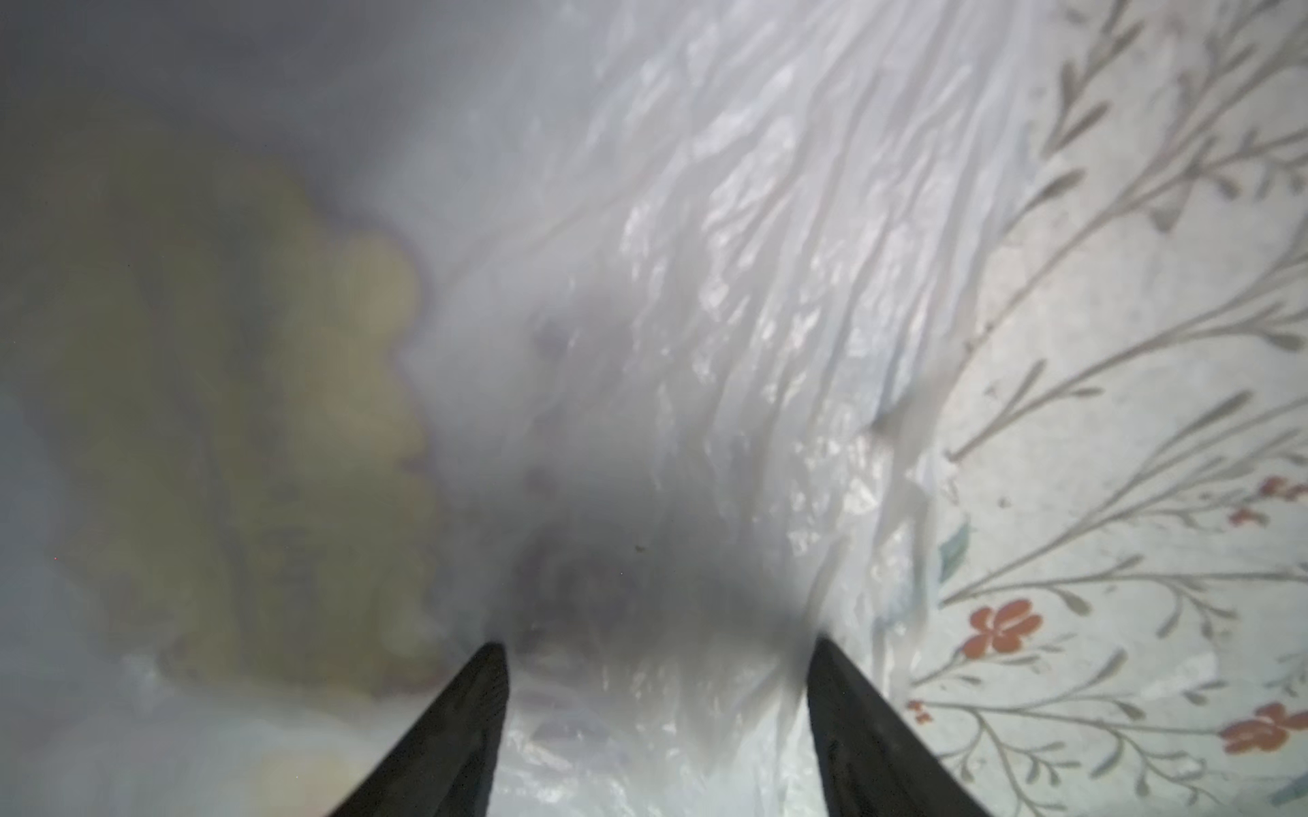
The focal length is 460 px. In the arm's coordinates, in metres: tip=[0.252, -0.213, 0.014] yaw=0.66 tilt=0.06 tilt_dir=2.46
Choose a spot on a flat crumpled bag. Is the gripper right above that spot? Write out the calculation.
Flat crumpled bag: pixel (742, 282)
Spot straight below the gripper: (653, 666)
Offset right in the picture ≈ 0.013 m
Offset up in the picture ≈ 0.074 m
Picture right, in the arm's axes = (cos(yaw), sin(yaw)) = (cos(0.66), sin(0.66)) = (0.790, 0.613)
Picture up, in the arm's axes = (-sin(yaw), cos(yaw)) = (-0.613, 0.790)
Move = offset right × picture right + offset up × picture up = 0.013 × (0.790, 0.613) + 0.074 × (-0.613, 0.790) = (-0.035, 0.066) m
New position = tip + move = (0.252, -0.213) + (-0.035, 0.066) = (0.217, -0.147) m
Distance to move = √((-0.035)² + 0.066²) = 0.075 m
Lined up (within 0.02 m)? 0.075 ≥ 0.02, so no
